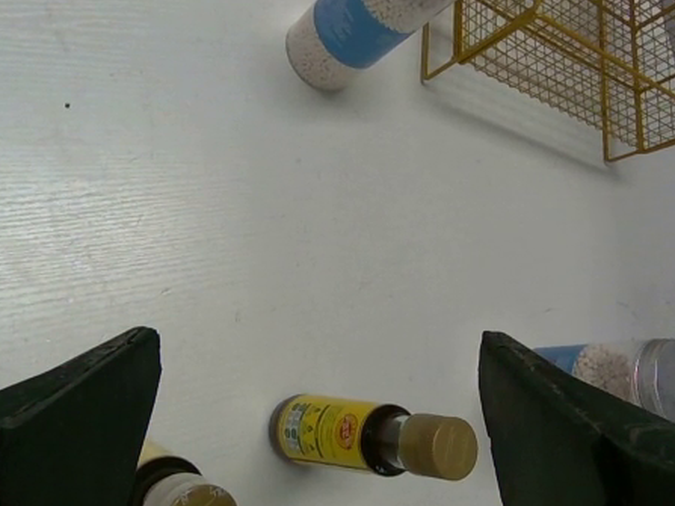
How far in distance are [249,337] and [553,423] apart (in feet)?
0.994

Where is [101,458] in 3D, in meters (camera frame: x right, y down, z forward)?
(-0.046, 0.040, 0.114)

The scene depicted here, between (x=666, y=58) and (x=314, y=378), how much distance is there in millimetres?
659

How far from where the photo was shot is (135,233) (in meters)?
0.356

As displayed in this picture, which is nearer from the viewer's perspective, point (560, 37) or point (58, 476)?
point (58, 476)

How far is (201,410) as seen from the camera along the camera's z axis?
356mm

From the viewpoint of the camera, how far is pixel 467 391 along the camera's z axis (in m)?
0.469

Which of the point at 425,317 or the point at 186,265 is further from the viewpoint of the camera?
the point at 425,317

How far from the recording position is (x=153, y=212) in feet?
1.195

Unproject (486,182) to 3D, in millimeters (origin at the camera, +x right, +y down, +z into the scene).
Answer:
(132, -62, 526)

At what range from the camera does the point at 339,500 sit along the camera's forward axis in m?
0.393

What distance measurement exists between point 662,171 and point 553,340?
0.968ft

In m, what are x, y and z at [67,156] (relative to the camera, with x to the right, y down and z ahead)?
(-0.157, -0.056, 0.344)

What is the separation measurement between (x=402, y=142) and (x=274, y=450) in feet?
0.846

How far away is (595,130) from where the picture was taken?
2.066 ft

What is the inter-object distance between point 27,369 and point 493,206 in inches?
15.12

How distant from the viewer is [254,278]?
39.1 cm

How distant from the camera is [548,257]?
0.552 m

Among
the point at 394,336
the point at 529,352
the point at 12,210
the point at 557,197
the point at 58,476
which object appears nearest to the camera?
the point at 58,476

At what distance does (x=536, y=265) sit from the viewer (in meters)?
0.541

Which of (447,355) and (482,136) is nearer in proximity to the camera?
(447,355)

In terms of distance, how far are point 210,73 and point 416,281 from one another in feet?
0.700

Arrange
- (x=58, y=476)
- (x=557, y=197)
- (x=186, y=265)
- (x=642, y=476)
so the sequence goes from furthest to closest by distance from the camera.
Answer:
(x=557, y=197) > (x=186, y=265) > (x=58, y=476) > (x=642, y=476)
